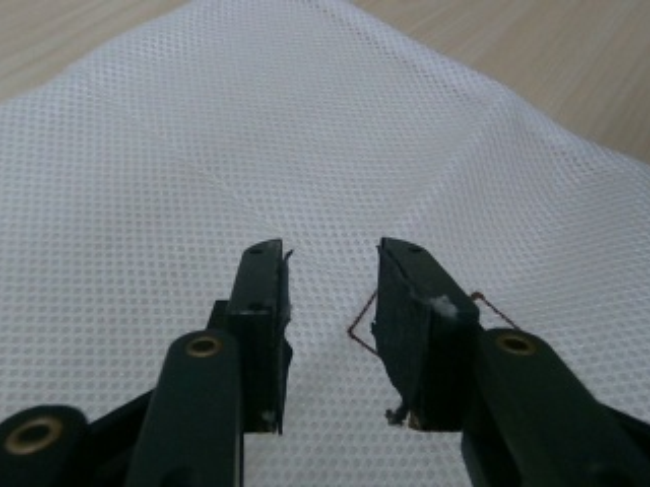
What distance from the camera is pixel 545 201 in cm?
21.9

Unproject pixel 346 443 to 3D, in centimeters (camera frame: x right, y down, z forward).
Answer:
(0.7, 7.2, 15.8)

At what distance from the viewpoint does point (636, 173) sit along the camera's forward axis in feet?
0.758

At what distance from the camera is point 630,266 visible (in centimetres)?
20.5

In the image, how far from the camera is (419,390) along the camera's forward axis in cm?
7.8

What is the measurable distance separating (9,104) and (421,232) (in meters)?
0.208

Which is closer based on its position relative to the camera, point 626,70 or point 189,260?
point 189,260

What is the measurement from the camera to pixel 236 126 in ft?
0.716

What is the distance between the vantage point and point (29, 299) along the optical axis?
0.162 meters

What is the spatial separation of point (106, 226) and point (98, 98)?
7.6 cm

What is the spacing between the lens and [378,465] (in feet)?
0.512

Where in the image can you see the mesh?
[171, 153]

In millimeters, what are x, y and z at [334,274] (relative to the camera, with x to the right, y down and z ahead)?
(4, 13, 188)

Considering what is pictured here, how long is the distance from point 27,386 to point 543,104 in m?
0.281

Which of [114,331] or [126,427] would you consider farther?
[114,331]

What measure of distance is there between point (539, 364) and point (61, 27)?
0.919ft

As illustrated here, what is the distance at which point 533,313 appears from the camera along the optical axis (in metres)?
0.192
